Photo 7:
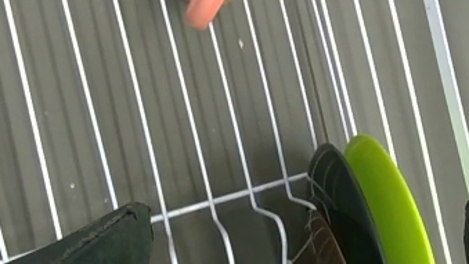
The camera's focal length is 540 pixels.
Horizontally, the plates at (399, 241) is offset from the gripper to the right.
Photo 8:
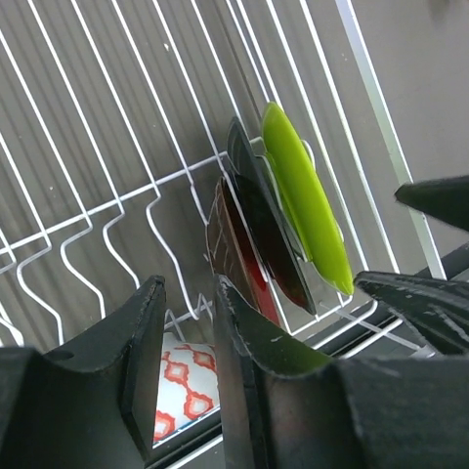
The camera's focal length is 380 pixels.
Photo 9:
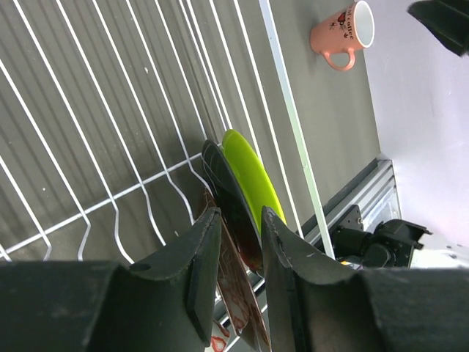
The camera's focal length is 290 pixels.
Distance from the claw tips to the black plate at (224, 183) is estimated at 95 millimeters.
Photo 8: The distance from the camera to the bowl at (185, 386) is 215 millimeters.
